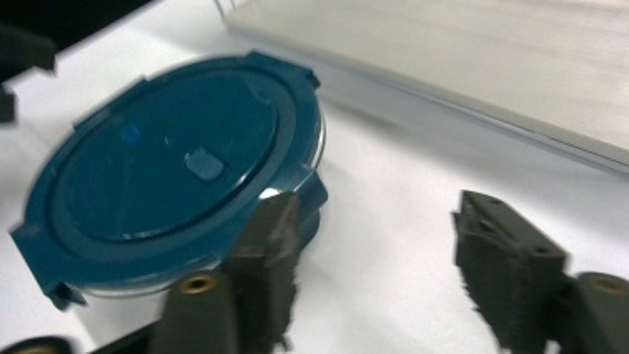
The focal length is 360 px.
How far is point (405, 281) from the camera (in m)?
0.19
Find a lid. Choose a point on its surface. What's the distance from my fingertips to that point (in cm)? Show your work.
Where the fingertips would meet: pixel (375, 220), depth ≈ 11.2 cm
Lid: pixel (203, 140), depth ≈ 17.0 cm
Ahead = object depth - fingertip depth = 17.0 - 11.2 = 5.8 cm
Right of the fingertips ≈ -7.6 cm
Down from the fingertips ≈ -3.4 cm
Total distance = √(ahead² + right² + down²) = √(5.8² + (-7.6)² + (-3.4)²) = 10.1 cm
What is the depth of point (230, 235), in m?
0.14
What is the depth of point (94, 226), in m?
0.15
